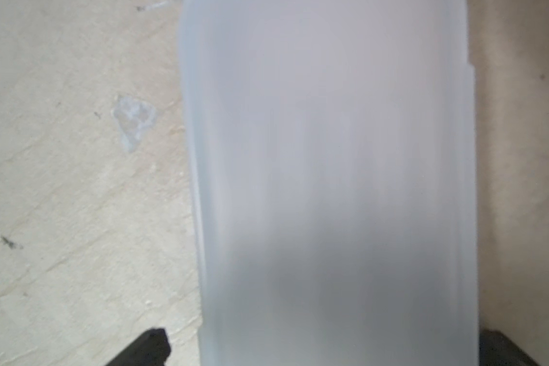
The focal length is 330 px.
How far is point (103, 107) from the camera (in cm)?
11.2
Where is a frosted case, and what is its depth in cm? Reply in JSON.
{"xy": [329, 130], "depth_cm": 9.9}
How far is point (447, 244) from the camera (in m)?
0.096
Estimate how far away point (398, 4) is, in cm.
9.2
